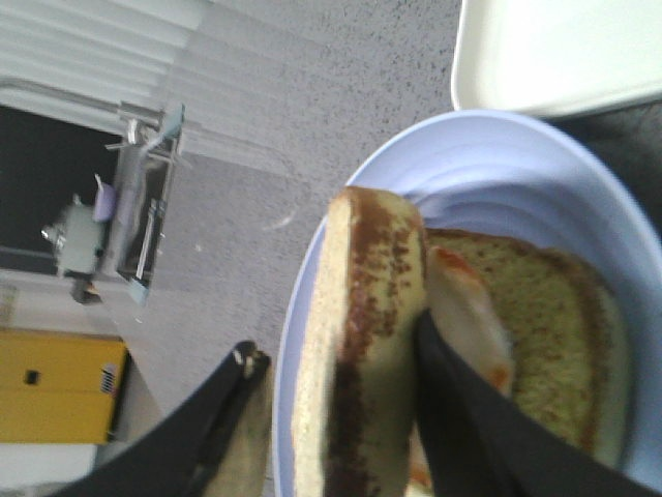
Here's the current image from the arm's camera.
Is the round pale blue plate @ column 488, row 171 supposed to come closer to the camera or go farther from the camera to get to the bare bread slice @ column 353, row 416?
closer
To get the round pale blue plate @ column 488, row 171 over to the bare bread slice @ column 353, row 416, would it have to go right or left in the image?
left
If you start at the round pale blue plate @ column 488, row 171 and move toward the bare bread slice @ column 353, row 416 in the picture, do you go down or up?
down
